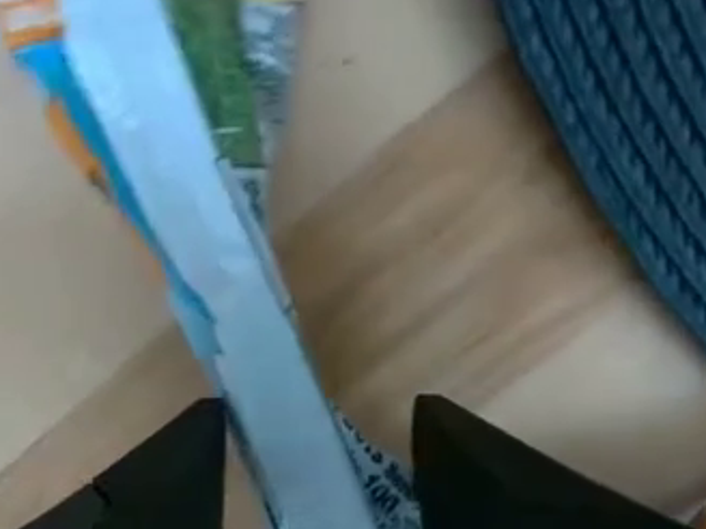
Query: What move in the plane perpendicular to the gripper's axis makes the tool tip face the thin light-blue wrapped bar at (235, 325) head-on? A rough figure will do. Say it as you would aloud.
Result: one centimetre left, two centimetres up
